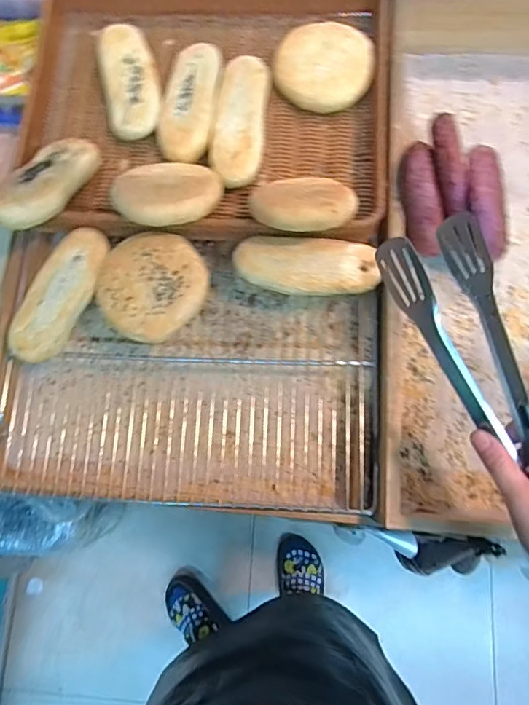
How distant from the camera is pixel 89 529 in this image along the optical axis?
44.61 inches

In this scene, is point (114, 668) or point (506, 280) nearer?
point (506, 280)

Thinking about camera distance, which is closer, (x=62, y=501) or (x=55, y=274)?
(x=55, y=274)

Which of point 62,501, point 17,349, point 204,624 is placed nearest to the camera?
point 17,349

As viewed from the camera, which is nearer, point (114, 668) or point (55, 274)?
point (55, 274)

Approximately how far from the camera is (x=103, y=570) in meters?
1.305

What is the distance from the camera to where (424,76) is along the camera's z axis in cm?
65.9

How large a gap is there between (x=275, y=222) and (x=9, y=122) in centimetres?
39.1

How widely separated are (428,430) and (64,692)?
1.260 m

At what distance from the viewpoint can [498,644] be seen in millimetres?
1224

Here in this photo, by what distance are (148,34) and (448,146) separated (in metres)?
0.410

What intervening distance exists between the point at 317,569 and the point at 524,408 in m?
1.001

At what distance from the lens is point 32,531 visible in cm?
101.7

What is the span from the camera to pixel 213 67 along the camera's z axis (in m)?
0.575

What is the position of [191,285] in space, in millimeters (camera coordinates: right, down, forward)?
(-76, -70, 519)

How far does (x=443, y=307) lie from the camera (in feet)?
1.899

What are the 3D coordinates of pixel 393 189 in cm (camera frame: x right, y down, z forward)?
(13.8, -17.4, 52.9)

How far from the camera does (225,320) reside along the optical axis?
23.29 inches

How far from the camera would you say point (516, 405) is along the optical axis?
397mm

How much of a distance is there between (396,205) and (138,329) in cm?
30.1

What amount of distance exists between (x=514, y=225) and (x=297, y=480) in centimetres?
39.9

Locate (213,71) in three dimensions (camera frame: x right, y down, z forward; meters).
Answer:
(-0.059, -0.326, 0.575)

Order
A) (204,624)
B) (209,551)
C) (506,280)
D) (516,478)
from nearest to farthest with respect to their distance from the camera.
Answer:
(516,478) → (506,280) → (204,624) → (209,551)
